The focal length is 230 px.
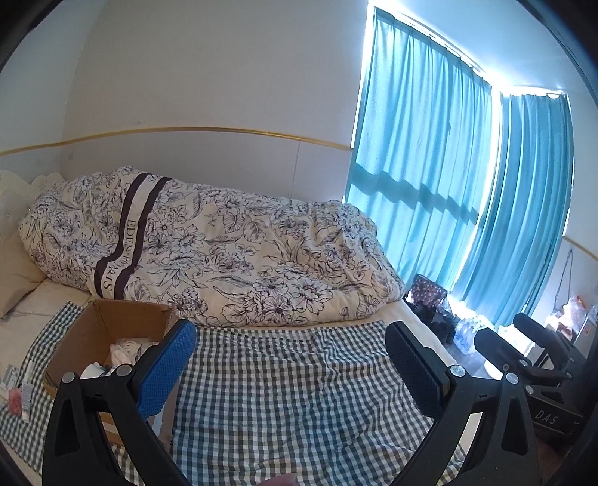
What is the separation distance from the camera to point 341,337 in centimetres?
60.5

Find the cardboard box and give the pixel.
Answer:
(93, 336)

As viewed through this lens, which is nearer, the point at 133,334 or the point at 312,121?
the point at 133,334

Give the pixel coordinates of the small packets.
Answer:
(16, 392)

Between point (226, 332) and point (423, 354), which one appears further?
point (226, 332)

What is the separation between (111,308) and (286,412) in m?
0.442

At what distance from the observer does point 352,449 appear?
308 millimetres

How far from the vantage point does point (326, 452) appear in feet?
1.010

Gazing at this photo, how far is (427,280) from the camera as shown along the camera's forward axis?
183.0 cm

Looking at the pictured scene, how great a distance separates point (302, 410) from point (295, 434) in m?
0.063

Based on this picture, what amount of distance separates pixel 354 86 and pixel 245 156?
80.8cm

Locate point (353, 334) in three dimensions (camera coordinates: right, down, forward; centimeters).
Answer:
(18.0, 22.3, 61.5)

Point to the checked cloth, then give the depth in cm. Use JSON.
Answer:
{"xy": [299, 392], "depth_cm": 44.2}

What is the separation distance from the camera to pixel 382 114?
123.3 centimetres

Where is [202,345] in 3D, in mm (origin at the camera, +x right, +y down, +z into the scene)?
(-223, 225, 525)

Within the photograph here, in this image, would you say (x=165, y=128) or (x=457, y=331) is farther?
(x=457, y=331)

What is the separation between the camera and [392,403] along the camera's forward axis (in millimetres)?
407

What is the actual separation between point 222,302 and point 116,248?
0.504 m

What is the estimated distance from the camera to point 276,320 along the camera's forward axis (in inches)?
24.22

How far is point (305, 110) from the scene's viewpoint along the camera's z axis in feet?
3.720
